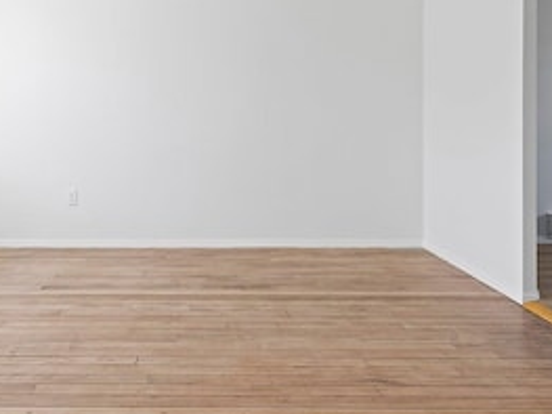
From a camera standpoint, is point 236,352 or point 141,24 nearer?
point 236,352

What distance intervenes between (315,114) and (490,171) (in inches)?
56.8

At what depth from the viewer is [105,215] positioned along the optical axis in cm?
497

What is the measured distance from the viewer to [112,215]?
4980 millimetres

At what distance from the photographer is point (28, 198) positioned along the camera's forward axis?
4.87m

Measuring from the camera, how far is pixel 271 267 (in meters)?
4.55

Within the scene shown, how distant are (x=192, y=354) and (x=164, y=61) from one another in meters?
2.66

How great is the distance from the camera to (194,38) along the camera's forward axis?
16.1 feet

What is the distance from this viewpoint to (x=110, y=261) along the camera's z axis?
456cm

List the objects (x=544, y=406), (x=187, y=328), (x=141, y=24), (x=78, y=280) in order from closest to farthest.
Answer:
1. (x=544, y=406)
2. (x=187, y=328)
3. (x=78, y=280)
4. (x=141, y=24)

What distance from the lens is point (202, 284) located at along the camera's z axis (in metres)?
4.06

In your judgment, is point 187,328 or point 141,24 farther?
point 141,24

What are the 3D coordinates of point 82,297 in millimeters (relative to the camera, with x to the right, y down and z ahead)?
(-1107, 508, 3710)

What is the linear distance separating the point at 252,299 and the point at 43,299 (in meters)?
1.18

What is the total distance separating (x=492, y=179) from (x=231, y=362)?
2.13 meters

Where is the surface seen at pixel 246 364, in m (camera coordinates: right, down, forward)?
(-0.14, 0.64, 2.83)

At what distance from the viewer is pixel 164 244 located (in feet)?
16.6

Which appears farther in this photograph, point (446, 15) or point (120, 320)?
point (446, 15)

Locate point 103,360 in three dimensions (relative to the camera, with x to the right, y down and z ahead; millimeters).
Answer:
(-737, 640, 2803)

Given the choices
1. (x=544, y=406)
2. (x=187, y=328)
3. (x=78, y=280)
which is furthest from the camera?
(x=78, y=280)

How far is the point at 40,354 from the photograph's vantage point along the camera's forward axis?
9.31 feet

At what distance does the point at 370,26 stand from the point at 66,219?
9.13ft

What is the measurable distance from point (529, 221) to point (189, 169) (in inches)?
93.8
